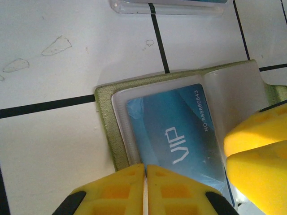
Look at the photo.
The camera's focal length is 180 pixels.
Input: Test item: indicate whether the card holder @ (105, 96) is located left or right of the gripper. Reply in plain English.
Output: The lateral correction needed for the card holder @ (105, 96) is to the left.
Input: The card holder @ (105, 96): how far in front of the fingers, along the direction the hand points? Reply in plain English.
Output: The axial distance from the jaws to the card holder @ (105, 96) is 21 millimetres.
